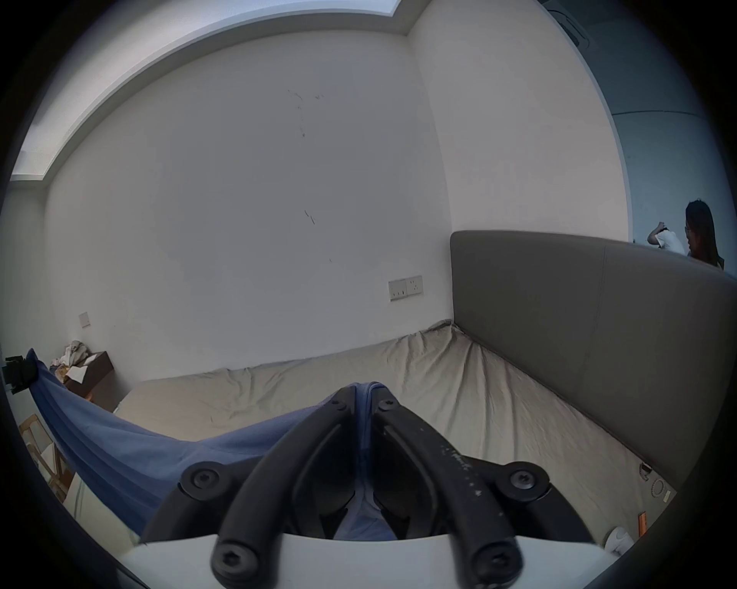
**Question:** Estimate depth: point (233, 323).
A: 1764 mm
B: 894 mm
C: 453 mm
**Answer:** B: 894 mm

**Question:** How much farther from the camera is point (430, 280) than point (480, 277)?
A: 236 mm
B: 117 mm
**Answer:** A: 236 mm

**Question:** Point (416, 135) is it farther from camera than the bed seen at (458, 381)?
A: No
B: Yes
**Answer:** B: Yes

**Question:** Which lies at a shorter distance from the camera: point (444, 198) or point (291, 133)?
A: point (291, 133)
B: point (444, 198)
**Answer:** A: point (291, 133)

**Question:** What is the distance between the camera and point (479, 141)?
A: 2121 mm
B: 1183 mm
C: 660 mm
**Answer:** C: 660 mm

